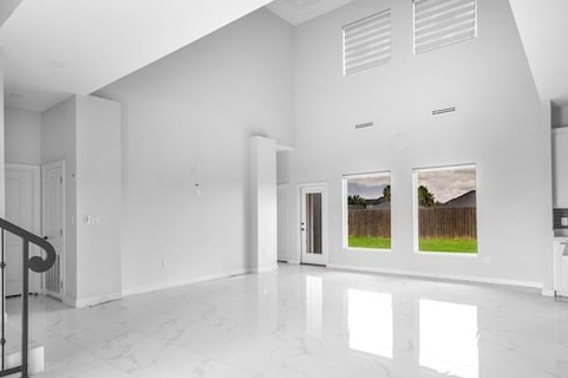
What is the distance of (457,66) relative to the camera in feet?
23.9

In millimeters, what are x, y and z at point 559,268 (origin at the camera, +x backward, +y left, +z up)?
(-5595, -4108, -1199)

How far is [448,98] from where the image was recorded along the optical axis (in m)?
7.36

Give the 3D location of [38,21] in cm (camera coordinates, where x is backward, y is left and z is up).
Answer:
(-343, 219, 148)

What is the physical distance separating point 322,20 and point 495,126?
483 cm

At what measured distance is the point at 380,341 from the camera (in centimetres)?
371

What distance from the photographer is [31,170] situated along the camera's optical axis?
19.4 feet

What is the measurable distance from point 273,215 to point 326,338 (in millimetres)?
4672

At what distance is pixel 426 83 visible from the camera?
7639 millimetres

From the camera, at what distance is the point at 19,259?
5.65 metres

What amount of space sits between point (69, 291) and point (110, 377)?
300 centimetres

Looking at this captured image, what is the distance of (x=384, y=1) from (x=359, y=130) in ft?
9.05

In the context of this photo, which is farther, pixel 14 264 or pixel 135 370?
pixel 14 264

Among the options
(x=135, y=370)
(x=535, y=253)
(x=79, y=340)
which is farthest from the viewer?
(x=535, y=253)

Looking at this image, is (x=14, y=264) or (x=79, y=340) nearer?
(x=79, y=340)

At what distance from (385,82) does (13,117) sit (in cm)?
682

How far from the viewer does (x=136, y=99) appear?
6.23m

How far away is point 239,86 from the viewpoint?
26.6 feet

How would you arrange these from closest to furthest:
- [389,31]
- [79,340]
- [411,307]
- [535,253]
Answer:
[79,340]
[411,307]
[535,253]
[389,31]

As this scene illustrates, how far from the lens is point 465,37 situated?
7.34m

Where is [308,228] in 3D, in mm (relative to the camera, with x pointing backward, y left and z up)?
(-9462, -623, -1014)

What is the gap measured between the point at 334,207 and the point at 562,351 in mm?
5661

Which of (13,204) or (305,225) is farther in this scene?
(305,225)
